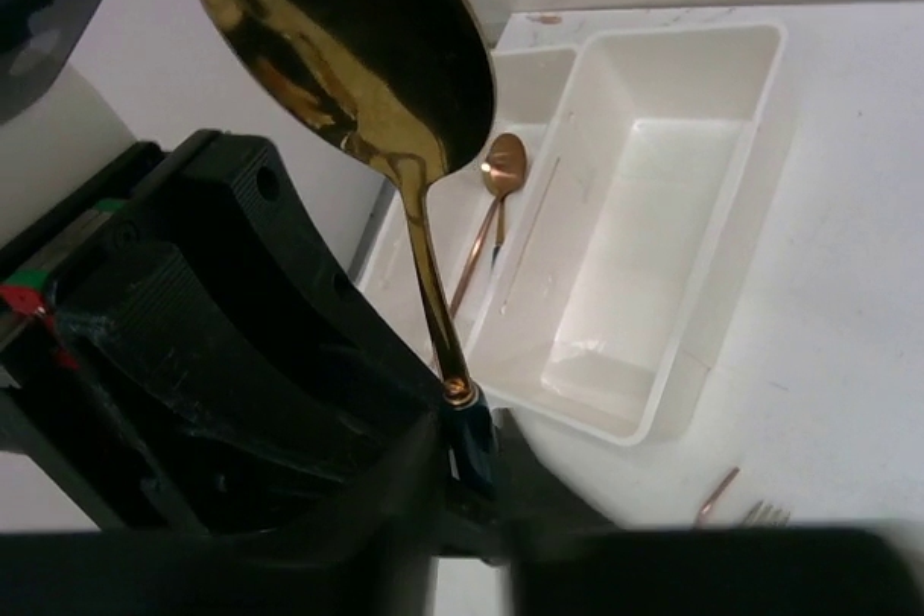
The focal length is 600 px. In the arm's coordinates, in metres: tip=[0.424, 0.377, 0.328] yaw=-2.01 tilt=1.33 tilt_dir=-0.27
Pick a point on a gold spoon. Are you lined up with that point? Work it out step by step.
Gold spoon: at (376, 60)
Going straight down, the gripper lands at: (753, 525)
Gap right in the picture ≈ 0.018 m (as if seen from straight overhead; perspective puts the point's pixel left of the landing spot)
Gap up in the picture ≈ 0.060 m
Picture right, in the arm's axes = (cos(yaw), sin(yaw)) = (cos(-2.01), sin(-2.01)) = (-0.425, -0.905)
Picture up, in the arm's axes = (-sin(yaw), cos(yaw)) = (0.905, -0.425)
Move = gap right · picture right + gap up · picture up = 0.018 · (-0.425, -0.905) + 0.060 · (0.905, -0.425) = (0.047, -0.042) m
New position = tip + move = (0.424, 0.377) + (0.047, -0.042) = (0.471, 0.335) m
Length of the move = √(0.047² + (-0.042)²) = 0.063 m
Lined up (within 0.02 m)? 0.063 ≥ 0.02, so no
